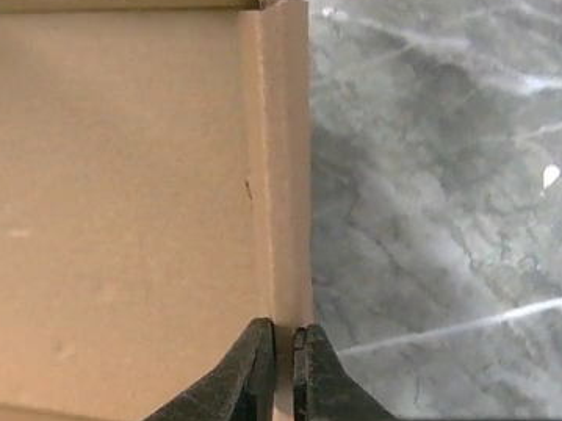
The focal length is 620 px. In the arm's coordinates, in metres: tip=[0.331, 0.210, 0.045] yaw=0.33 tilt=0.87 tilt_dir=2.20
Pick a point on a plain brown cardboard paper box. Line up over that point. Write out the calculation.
Plain brown cardboard paper box: at (55, 193)
Where the gripper would land: (342, 309)
Error right in the image ≈ -0.080 m
Error up in the image ≈ 0.034 m
Image right, in the arm's axes = (cos(yaw), sin(yaw)) = (cos(0.33), sin(0.33)) = (0.946, 0.324)
Image up, in the arm's axes = (-sin(yaw), cos(yaw)) = (-0.324, 0.946)
Move = error right * image right + error up * image up = -0.080 * (0.946, 0.324) + 0.034 * (-0.324, 0.946) = (-0.087, 0.006) m
Target = tip + move = (0.331, 0.210) + (-0.087, 0.006) = (0.244, 0.216) m
Length of the move = sqrt((-0.087)^2 + 0.006^2) = 0.087 m
Lined up before moving (within 0.02 m)? 0.087 >= 0.02, so no
